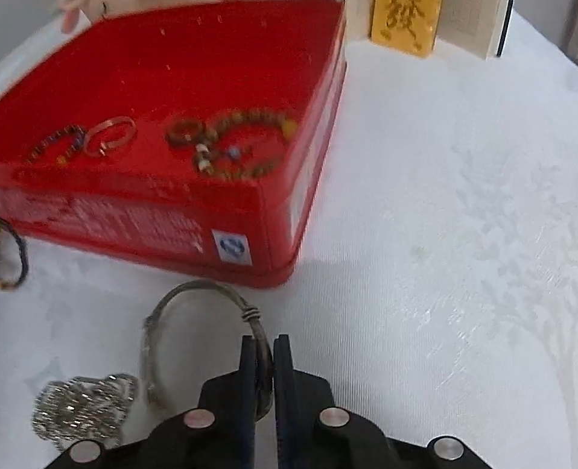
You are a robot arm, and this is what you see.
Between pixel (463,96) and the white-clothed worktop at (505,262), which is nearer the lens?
Between the white-clothed worktop at (505,262) and pixel (463,96), the one that comes first in depth is the white-clothed worktop at (505,262).

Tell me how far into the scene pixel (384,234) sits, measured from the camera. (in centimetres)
From the viewpoint of this photo, pixel (384,234) is 19.1 centimetres away.

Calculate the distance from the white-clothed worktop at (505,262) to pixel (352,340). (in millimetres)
Going straight from the white-clothed worktop at (505,262) to pixel (352,340) covers 98 millimetres.

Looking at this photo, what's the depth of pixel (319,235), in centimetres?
The camera is separated from pixel (319,235) by 19.3 centimetres.

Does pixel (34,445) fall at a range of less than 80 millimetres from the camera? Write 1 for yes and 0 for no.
0

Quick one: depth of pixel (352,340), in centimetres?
The distance from the camera to pixel (352,340) is 15.6 centimetres.

